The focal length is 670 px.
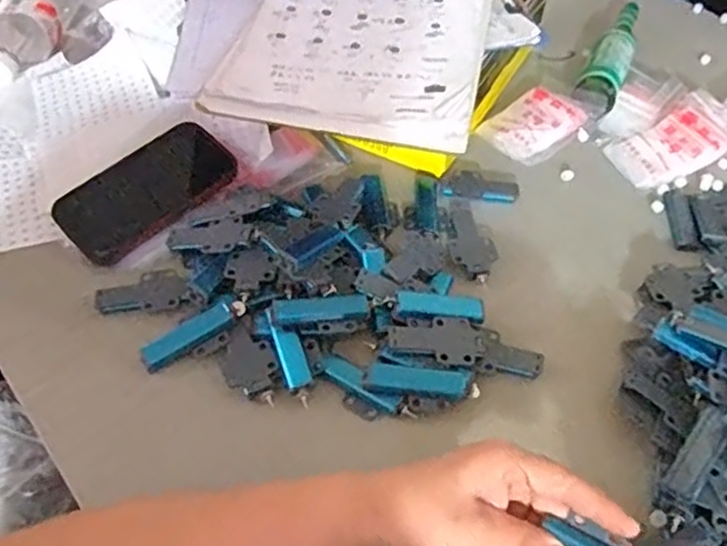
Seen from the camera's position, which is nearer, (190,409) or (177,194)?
(190,409)

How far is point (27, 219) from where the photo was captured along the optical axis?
625 mm

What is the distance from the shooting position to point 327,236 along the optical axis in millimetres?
590

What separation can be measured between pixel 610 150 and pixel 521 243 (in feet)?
0.618

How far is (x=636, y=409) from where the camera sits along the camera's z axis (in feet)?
1.704

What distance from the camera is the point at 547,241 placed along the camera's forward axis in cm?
64.6

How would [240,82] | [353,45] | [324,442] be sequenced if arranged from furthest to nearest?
[353,45] > [240,82] > [324,442]

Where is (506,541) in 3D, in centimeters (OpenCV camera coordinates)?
(7.7, 14.5, 36.3)

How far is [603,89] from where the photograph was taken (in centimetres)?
75.8

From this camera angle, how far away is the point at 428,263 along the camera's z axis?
595 mm

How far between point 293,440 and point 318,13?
1.369ft

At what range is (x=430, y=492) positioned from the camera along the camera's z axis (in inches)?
14.54

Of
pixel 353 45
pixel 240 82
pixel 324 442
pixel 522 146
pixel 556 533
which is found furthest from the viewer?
pixel 522 146

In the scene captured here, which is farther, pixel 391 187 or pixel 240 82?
pixel 391 187

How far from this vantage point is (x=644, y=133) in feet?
2.439

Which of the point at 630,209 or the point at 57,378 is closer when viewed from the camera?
the point at 57,378

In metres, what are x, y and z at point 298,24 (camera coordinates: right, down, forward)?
(-0.063, -0.240, 0.650)

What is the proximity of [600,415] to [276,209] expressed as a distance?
325 mm

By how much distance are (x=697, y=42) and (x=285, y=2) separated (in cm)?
56.9

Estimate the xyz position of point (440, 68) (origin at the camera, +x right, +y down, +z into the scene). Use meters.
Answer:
(0.069, -0.185, 0.606)

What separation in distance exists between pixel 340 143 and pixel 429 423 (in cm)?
33.2

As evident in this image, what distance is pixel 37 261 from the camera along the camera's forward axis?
23.37 inches

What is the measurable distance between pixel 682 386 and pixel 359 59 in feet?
1.283
